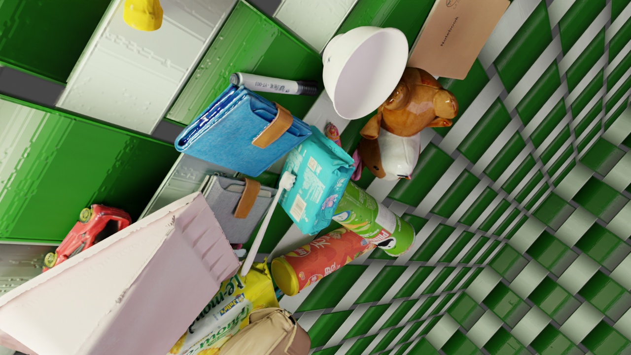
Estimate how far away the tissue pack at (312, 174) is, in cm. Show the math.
Endpoints: (332, 140), (294, 224)
True size: about 12.6 cm
Apparent size = sqrt((332 - 294)^2 + (224 - 140)^2) = 92 px
Focal length: about 450 px
Distance from the camera = focal length * true size / apparent size = 450 * 12.6 / 92 = 61.6 cm
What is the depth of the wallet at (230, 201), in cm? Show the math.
Endpoints: (200, 187), (262, 219)
True size: about 9.2 cm
Apparent size = sqrt((262 - 200)^2 + (219 - 187)^2) = 70 px
Distance from the camera = focal length * true size / apparent size = 450 * 9.2 / 70 = 59.1 cm
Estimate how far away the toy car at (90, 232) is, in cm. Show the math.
Endpoints: (42, 267), (130, 218)
True size: about 10.7 cm
Apparent size = sqrt((130 - 42)^2 + (267 - 218)^2) = 101 px
Distance from the camera = focal length * true size / apparent size = 450 * 10.7 / 101 = 47.7 cm
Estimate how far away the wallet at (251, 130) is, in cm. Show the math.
Endpoints: (175, 146), (311, 131)
True size: about 15.6 cm
Apparent size = sqrt((311 - 175)^2 + (146 - 131)^2) = 137 px
Distance from the camera = focal length * true size / apparent size = 450 * 15.6 / 137 = 51.2 cm
